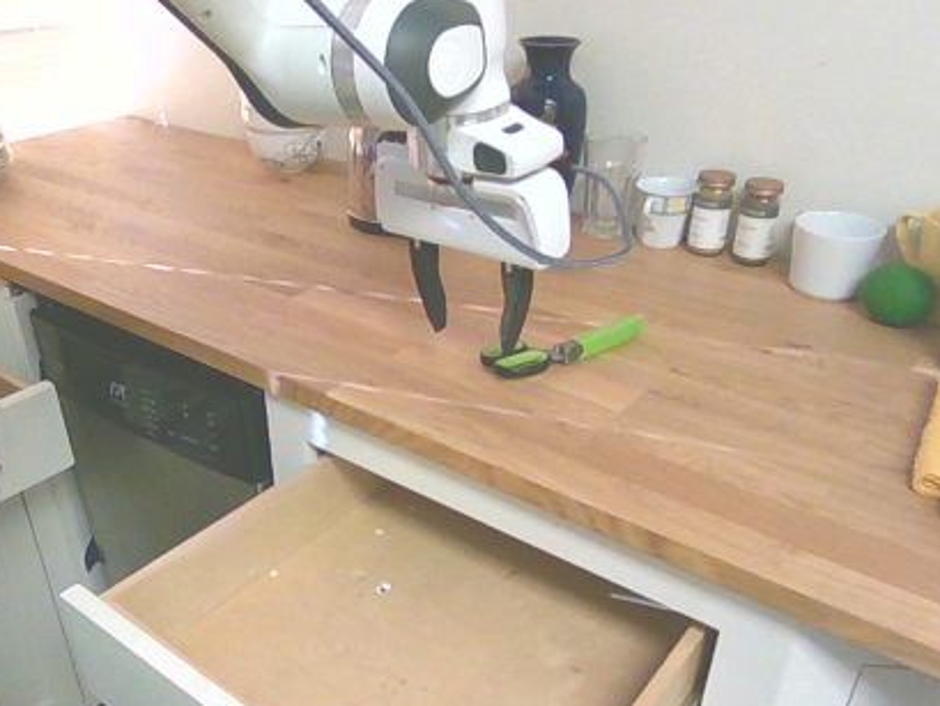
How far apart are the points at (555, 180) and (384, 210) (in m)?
0.183
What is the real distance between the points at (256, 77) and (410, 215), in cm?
20.3
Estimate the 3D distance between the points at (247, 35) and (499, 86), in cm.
20.2
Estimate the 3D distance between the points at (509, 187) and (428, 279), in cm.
16.1
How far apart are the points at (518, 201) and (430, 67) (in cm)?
14.3
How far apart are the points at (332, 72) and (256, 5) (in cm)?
7.4
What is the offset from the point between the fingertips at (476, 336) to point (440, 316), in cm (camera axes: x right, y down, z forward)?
-3.5, -2.2, 1.4
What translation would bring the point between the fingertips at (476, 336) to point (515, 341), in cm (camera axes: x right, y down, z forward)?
3.2, 0.8, -3.6
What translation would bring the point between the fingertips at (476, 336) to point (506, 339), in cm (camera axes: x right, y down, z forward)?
2.3, 0.7, -4.4
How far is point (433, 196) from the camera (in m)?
0.777
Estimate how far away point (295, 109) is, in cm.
66.2
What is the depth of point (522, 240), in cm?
72.4
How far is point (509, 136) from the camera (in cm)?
69.2
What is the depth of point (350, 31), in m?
0.602
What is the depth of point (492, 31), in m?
0.668
